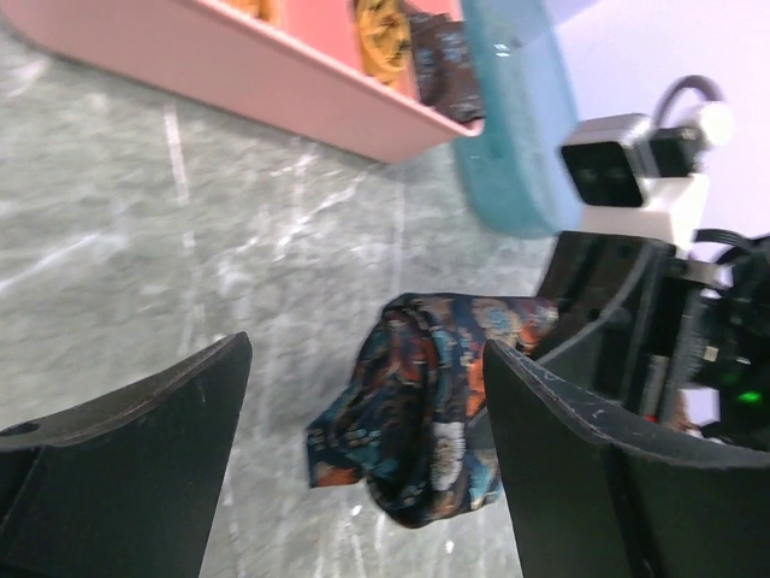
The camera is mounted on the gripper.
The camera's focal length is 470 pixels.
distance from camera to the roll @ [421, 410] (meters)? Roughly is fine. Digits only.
0.17
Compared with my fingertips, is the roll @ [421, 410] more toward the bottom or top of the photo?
bottom
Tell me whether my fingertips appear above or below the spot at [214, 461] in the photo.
above
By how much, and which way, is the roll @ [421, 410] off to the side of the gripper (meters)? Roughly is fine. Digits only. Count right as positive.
0.02
